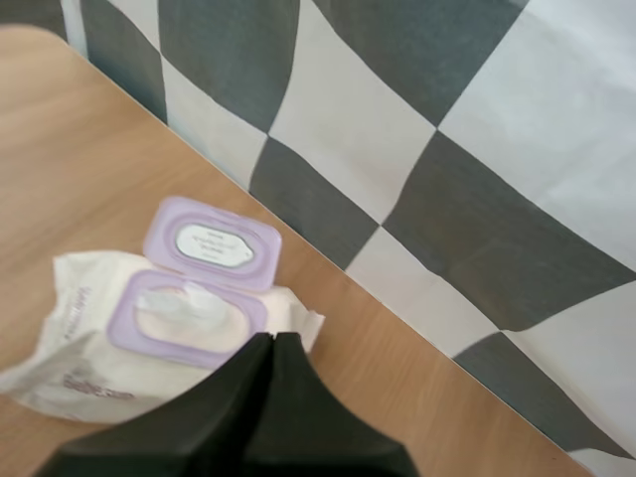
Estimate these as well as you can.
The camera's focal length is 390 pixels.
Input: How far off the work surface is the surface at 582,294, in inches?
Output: approx. 8 inches
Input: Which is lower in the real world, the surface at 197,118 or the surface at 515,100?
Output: the surface at 197,118
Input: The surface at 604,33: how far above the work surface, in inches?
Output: approx. 13 inches
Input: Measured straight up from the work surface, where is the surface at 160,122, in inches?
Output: approx. 0 inches
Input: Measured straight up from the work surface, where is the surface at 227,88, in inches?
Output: approx. 4 inches
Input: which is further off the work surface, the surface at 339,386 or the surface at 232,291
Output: the surface at 232,291
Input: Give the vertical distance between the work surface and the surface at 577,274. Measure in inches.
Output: approx. 8 inches
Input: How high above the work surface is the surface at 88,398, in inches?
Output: approx. 3 inches
